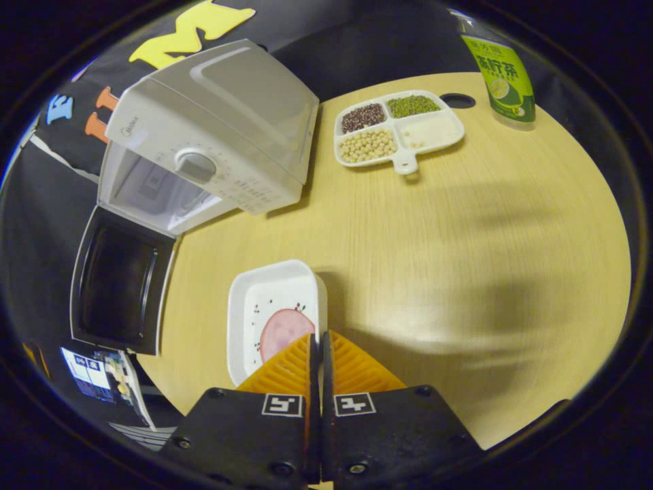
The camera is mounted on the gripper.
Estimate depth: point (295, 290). ~19.4 centimeters
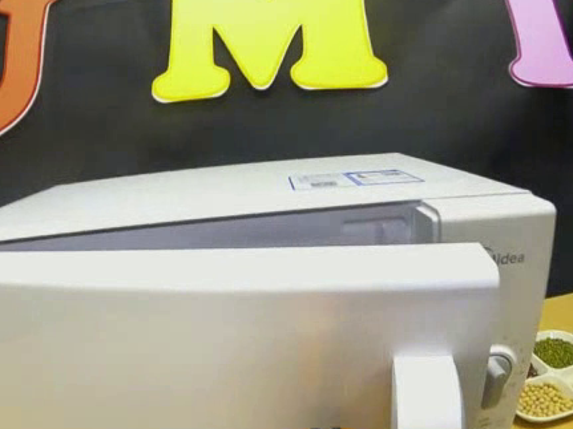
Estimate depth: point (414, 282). ~12.9 centimeters
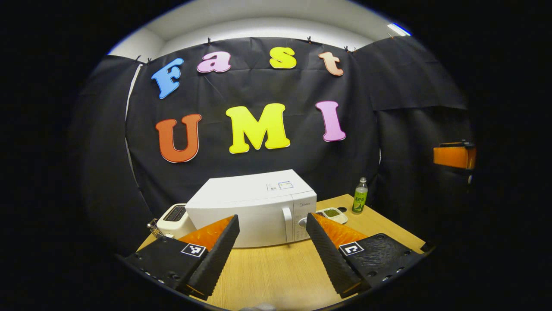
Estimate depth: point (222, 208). ~33.4 centimeters
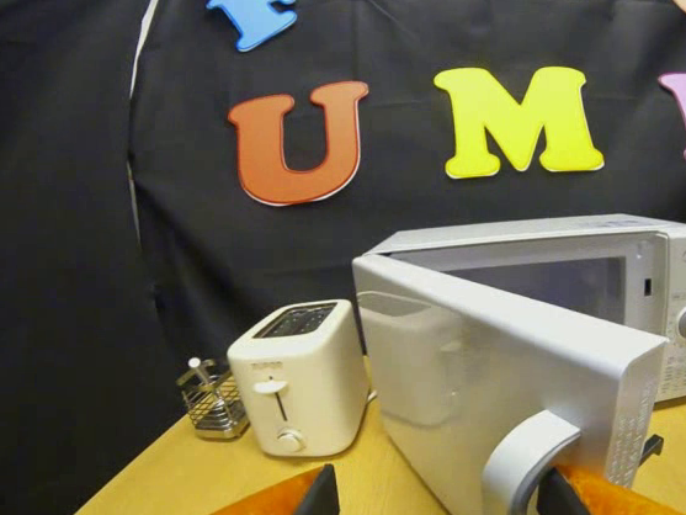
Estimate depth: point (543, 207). ~73.1 centimeters
